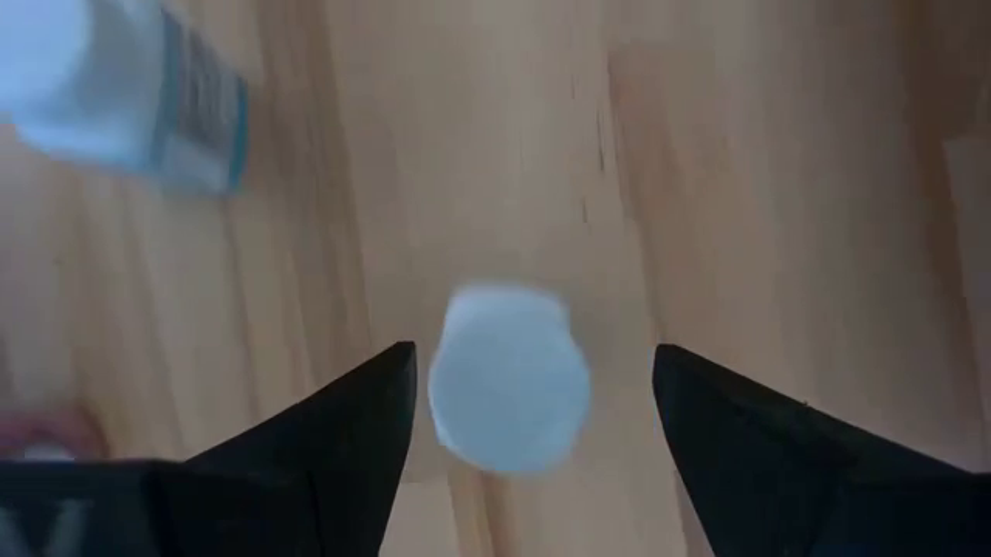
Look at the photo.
How far sideways must you move the gripper to be aligned with the white cap at (511, 392)? Tell me briefly.
Answer: Estimate: 0.3 inches to the left.
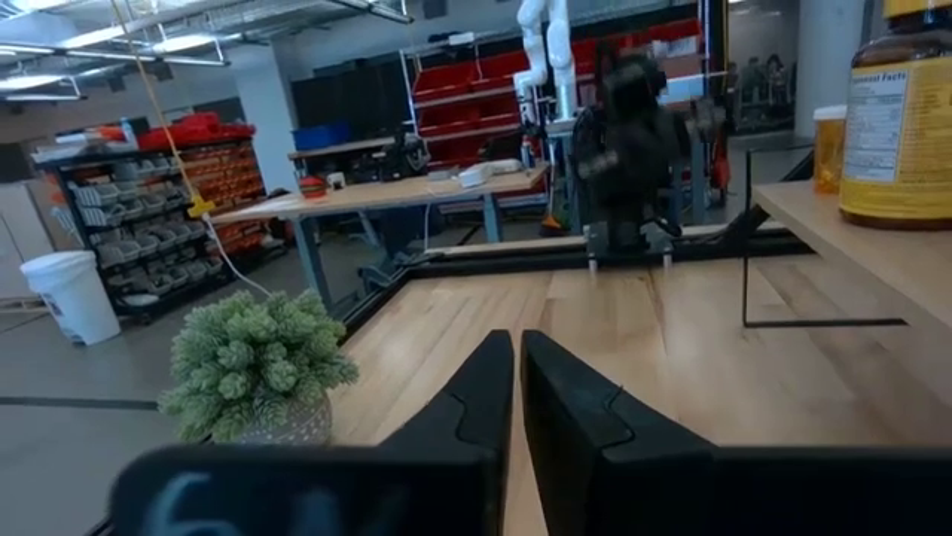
How far sideways must you move the gripper to be aligned with the plant? Tell me briefly.
Answer: Estimate: 6.9 inches to the left.
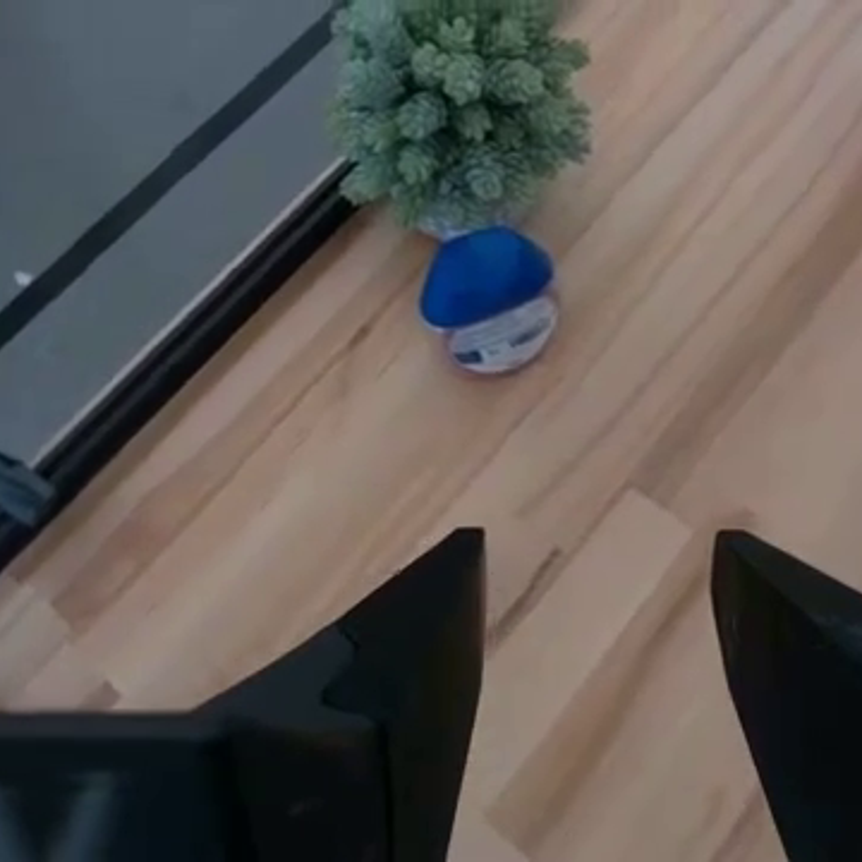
How far sideways must you move the gripper to be aligned with the blue bottle? Tell me briefly.
Answer: Estimate: 1.4 inches to the left.
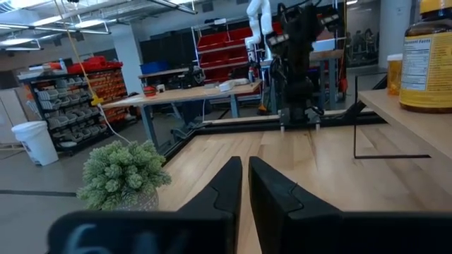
How far sideways must you move the gripper to be aligned with the plant? Tell me briefly.
Answer: Estimate: 6.9 inches to the left.
